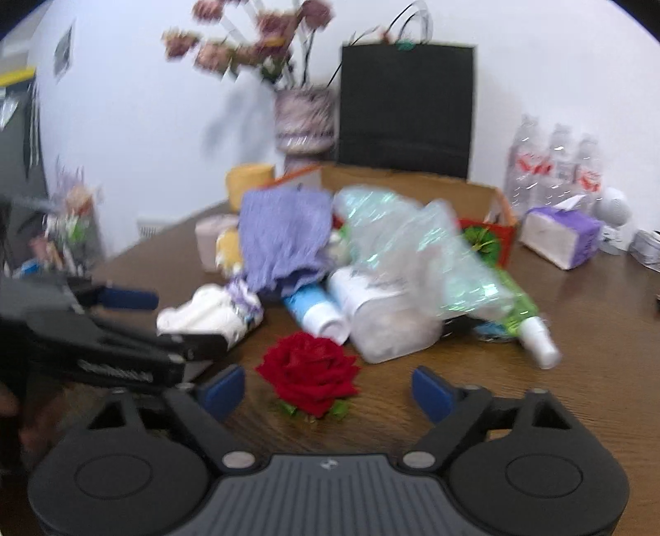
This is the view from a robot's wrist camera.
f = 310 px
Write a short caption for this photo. A robot gripper faces a cluttered wooden table with assorted household items on it.
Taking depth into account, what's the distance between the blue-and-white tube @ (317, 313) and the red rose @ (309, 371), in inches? 2.2
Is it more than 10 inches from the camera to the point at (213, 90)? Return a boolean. True
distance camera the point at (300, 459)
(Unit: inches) 2.2
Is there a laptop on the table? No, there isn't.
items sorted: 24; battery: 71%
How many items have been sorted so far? 24 items
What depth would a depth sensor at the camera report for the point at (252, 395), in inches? 7.3
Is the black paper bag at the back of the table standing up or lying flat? Standing upright
